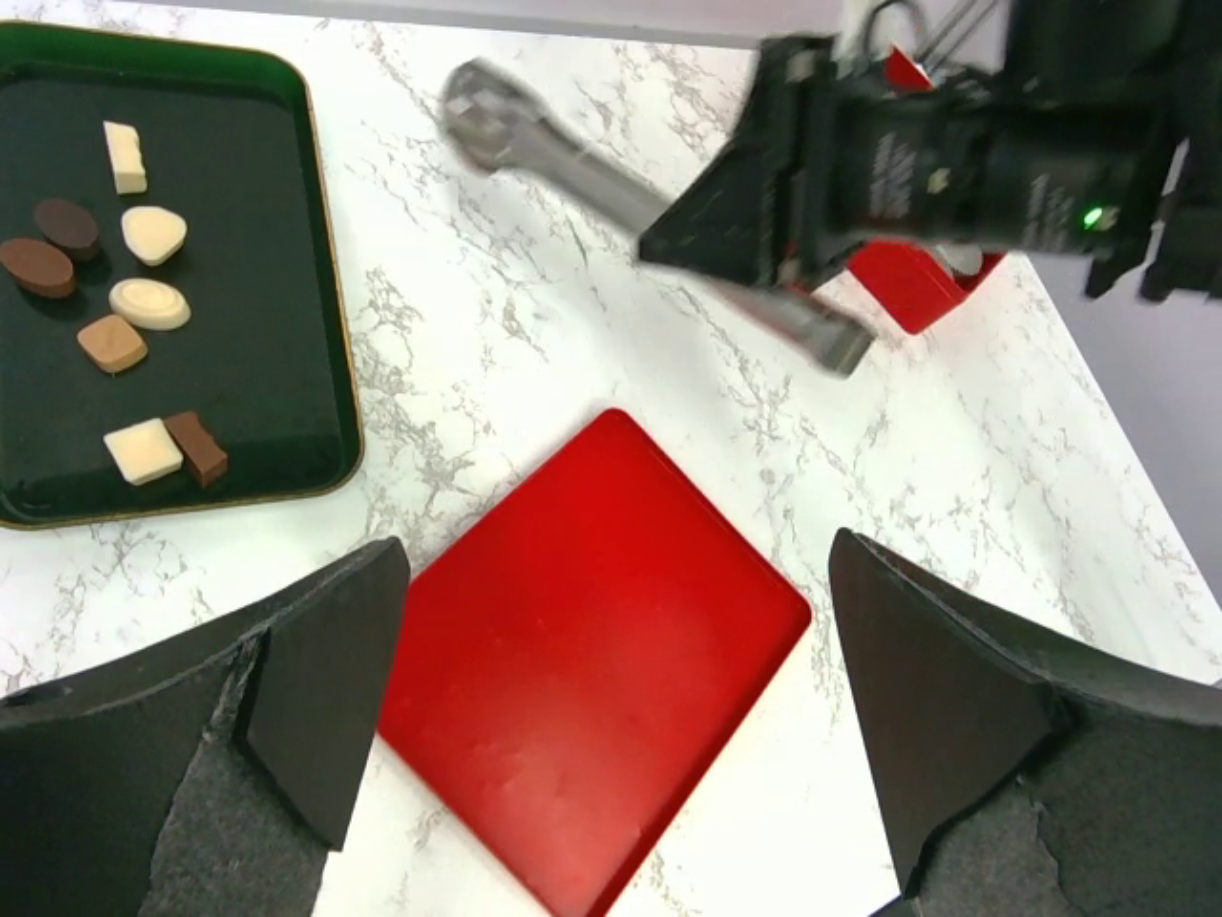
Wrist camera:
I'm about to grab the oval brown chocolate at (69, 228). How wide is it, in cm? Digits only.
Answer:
2.6
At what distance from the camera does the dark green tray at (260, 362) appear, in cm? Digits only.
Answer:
43.5
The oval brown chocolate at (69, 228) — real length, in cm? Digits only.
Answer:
3.8
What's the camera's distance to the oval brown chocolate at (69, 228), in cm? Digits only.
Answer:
40.3
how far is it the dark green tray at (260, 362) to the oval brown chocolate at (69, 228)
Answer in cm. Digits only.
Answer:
11.8
